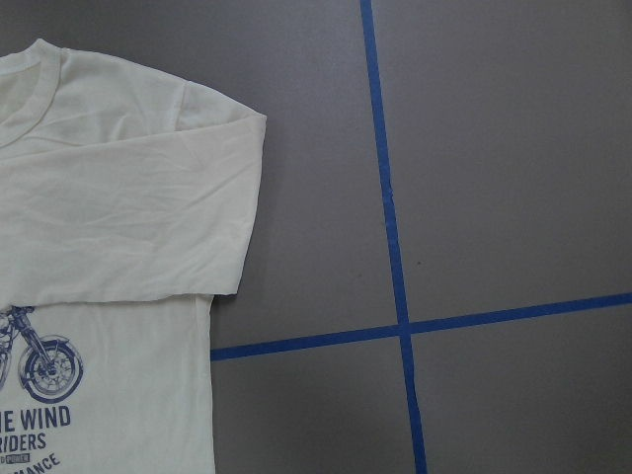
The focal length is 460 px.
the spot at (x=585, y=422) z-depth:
0.411 m.
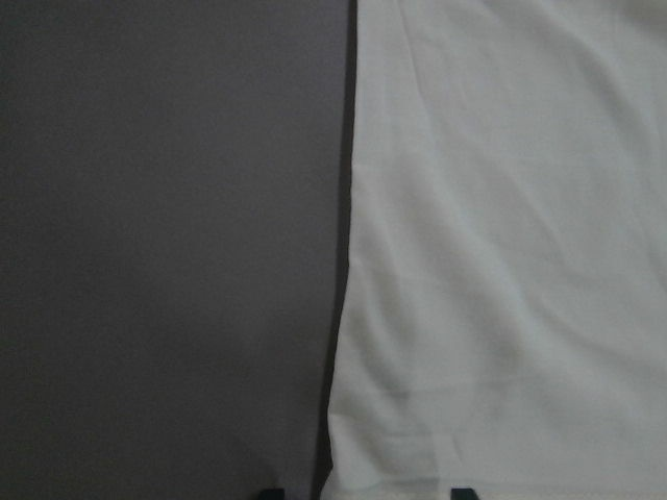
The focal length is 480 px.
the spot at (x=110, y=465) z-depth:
0.139 m.
